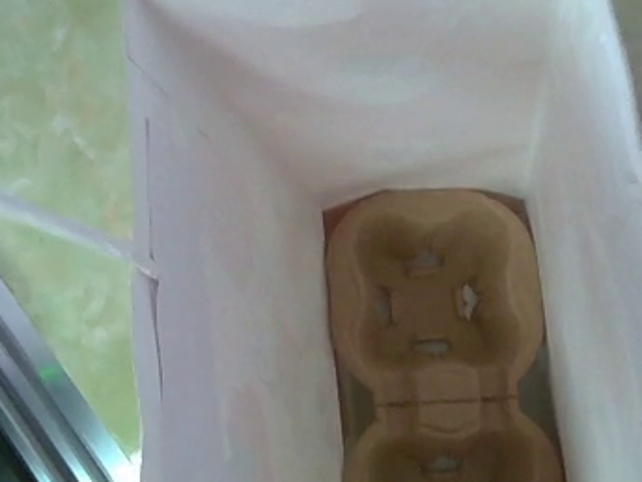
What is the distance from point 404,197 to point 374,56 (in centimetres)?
15.5

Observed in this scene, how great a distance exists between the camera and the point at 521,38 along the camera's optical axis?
0.690ft

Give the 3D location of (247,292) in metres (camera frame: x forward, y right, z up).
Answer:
(0.239, -0.023, -0.017)

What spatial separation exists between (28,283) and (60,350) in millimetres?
48

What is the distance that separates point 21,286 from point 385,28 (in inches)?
13.34

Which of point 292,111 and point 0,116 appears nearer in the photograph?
point 292,111

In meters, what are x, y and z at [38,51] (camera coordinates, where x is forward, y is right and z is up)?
(0.496, -0.183, 0.124)

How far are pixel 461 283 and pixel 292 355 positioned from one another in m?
0.139

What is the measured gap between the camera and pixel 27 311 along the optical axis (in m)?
0.457

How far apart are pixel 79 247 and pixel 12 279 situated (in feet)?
0.151

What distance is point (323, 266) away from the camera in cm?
37.0

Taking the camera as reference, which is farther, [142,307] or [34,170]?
[34,170]

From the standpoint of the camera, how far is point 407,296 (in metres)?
0.396

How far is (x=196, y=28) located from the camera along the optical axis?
19.7 centimetres

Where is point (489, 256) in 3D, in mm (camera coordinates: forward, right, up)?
(371, 88, -8)

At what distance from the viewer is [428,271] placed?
1.300ft

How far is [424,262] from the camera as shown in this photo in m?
0.395

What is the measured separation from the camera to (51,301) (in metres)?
0.455

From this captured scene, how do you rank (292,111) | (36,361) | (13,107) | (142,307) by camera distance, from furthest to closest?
(13,107)
(36,361)
(292,111)
(142,307)

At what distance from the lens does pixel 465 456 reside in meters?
0.350

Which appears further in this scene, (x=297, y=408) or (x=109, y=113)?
(x=109, y=113)

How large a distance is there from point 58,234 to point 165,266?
310 mm

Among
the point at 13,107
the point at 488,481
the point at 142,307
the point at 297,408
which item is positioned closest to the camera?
the point at 142,307
